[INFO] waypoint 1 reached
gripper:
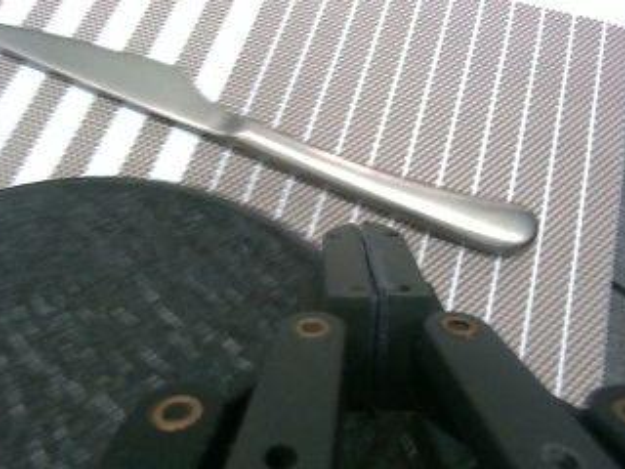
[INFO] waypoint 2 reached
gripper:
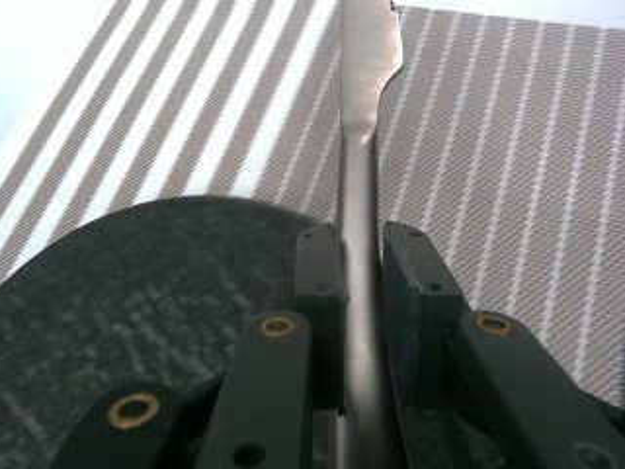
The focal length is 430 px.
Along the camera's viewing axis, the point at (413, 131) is 7.3 inches out.
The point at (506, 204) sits 6.6 inches from the camera.
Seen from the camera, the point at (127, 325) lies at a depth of 6.5 inches.
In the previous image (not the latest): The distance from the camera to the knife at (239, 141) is 6.0 inches.
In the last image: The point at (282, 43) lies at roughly 8.6 inches from the camera.
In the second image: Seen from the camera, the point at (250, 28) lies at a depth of 8.9 inches.
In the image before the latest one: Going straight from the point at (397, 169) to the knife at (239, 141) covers 2.3 inches.
